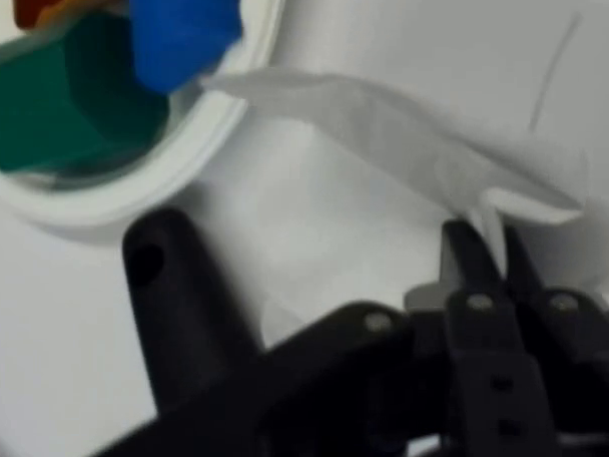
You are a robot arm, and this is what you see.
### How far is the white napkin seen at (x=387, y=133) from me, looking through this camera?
17.1 cm

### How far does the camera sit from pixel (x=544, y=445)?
8.6 cm

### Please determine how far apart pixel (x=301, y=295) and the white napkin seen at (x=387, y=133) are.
5.9 cm

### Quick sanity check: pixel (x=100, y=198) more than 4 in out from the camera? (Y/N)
Y

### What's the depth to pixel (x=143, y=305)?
21.1 cm

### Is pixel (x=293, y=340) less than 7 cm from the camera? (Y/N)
N

